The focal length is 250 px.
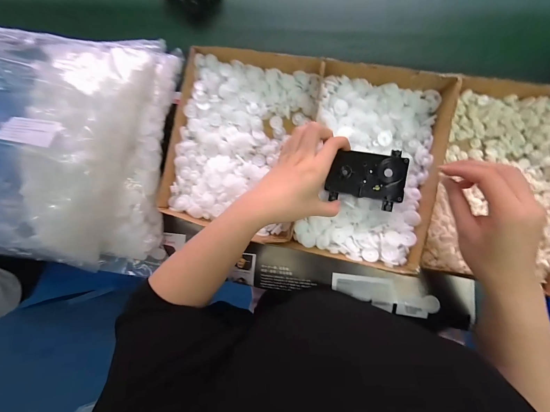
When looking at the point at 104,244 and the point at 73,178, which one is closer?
the point at 73,178

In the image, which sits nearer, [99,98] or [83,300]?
[99,98]

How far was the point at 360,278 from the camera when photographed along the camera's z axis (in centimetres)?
38.7

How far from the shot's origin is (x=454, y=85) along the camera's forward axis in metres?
0.330

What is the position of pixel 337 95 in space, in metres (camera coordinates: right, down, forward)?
(0.091, -0.160, 0.368)

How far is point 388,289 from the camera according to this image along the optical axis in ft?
1.245

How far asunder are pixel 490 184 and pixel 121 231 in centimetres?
46.0

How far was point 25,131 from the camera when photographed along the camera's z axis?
11.60 inches

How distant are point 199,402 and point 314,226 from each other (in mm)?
234

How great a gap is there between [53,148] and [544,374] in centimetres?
58.9

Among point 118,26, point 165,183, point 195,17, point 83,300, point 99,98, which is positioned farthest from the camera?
point 83,300

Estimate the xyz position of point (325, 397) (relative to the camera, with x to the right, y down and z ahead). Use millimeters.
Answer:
(61, 234, 311)

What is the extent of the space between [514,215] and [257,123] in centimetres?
32.5

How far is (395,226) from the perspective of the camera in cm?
35.4

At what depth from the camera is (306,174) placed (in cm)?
29.7

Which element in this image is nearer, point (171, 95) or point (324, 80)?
point (324, 80)

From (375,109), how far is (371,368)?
0.353 meters

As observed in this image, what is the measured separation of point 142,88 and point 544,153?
0.554 meters

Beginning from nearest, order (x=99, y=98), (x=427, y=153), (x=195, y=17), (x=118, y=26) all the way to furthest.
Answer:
(x=99, y=98)
(x=427, y=153)
(x=195, y=17)
(x=118, y=26)

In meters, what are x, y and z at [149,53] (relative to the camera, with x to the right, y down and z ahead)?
(-0.181, -0.221, 0.369)

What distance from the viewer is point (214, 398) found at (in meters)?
0.242

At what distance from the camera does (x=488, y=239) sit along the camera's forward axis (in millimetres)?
247

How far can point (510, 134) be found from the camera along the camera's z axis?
34.8 cm
